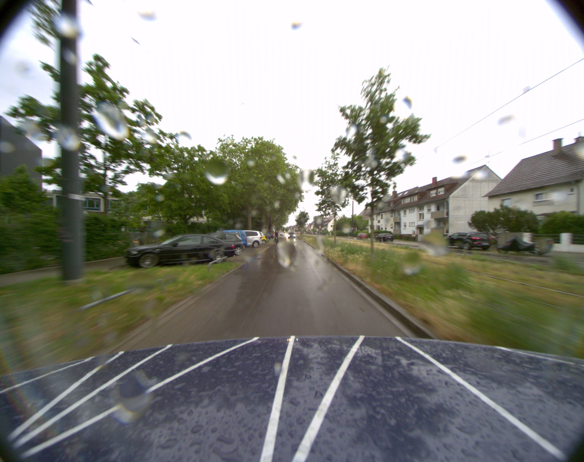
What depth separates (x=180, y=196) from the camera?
18.1 meters

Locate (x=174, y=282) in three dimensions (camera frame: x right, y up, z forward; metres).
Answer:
(-3.61, -1.49, 6.27)

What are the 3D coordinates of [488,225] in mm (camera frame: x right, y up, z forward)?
(19097, 804, 20068)

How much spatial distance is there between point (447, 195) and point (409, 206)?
35.4 ft

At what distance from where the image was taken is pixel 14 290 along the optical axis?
494cm

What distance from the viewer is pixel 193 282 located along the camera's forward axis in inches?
248

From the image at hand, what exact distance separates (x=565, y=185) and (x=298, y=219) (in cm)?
4335

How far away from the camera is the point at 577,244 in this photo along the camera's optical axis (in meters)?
14.8

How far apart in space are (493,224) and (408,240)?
15.3 m

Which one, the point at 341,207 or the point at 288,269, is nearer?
the point at 288,269

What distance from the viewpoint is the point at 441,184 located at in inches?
1541

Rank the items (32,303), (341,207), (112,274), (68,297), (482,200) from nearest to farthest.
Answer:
(32,303), (68,297), (112,274), (341,207), (482,200)

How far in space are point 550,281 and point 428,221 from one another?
34.5 m

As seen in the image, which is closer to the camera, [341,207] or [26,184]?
[341,207]

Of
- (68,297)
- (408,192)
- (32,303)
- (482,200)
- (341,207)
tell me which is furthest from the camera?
(408,192)

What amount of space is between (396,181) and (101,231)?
13.0m

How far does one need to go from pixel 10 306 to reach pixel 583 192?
3392 cm

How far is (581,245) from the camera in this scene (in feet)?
47.8

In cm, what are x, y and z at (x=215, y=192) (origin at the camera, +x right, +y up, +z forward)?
(-722, 382, 1905)

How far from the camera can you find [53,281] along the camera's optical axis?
564 centimetres

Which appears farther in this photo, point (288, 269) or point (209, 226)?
point (209, 226)

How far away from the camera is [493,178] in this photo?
1270 inches

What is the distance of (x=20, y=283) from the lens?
19.5ft
